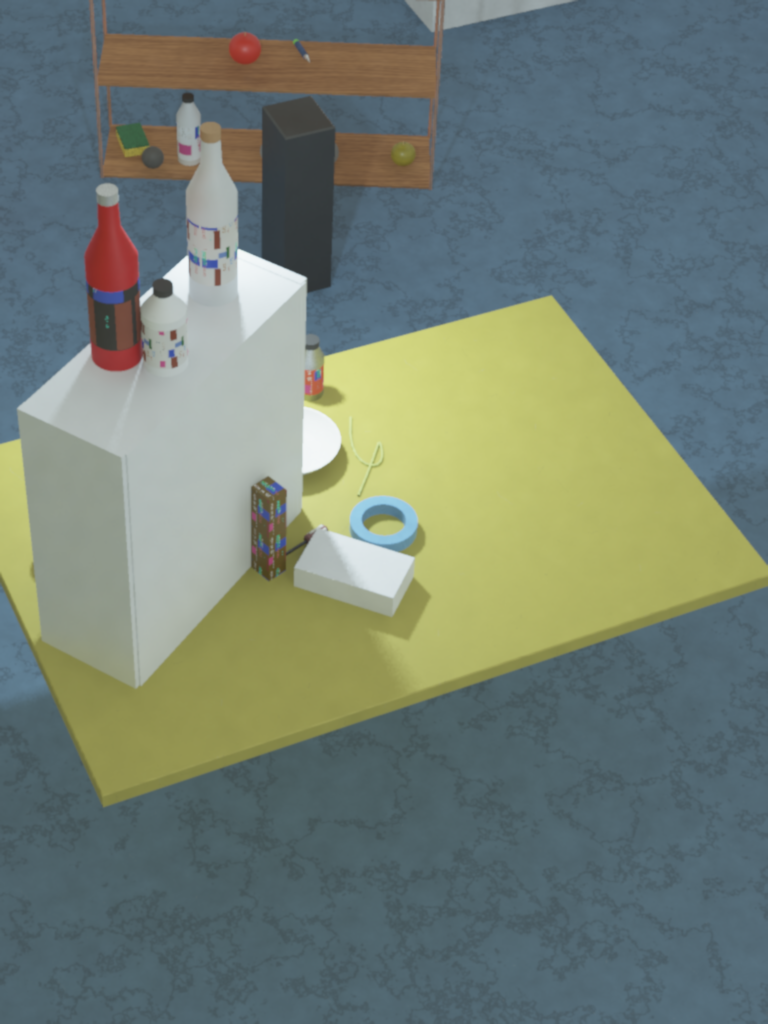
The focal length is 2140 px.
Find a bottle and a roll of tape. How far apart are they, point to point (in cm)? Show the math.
Bottle: pixel (164, 331), depth ≈ 308.3 cm
Roll of tape: pixel (388, 509), depth ≈ 366.4 cm
Gap across the image ≈ 41.3 cm
Depth gap = 366.4 - 308.3 = 58.1 cm
Total distance = √(gap across the image² + depth gap²) = √(41.3² + 58.1²) = 71.3 cm
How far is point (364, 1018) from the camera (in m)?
3.709
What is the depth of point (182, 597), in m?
3.382
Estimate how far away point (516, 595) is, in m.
3.551
